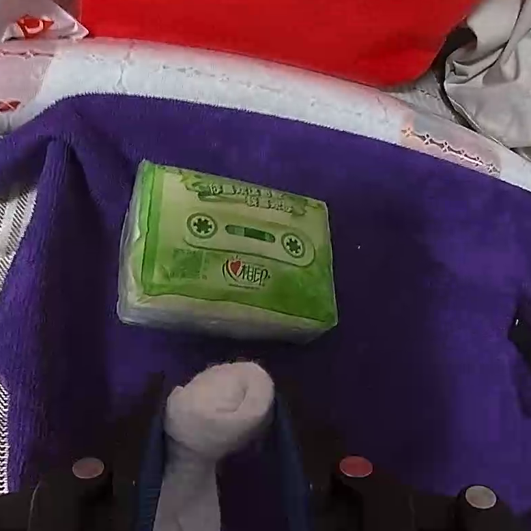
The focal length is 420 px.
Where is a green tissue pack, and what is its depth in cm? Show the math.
Location: (220, 255)
Edges: (121, 240), (332, 267)
Size in pixels = √((332 − 121)² + (267 − 240)²) = 213 px
Real size ≈ 7.4 cm
Depth = focal length × real size / size in pixels = 420 × 7.4 / 213 = 14.6 cm
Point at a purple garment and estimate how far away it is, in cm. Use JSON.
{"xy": [422, 379], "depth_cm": 16.8}
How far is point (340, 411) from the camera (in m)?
0.153
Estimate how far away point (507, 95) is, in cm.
22.3
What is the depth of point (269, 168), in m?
0.163
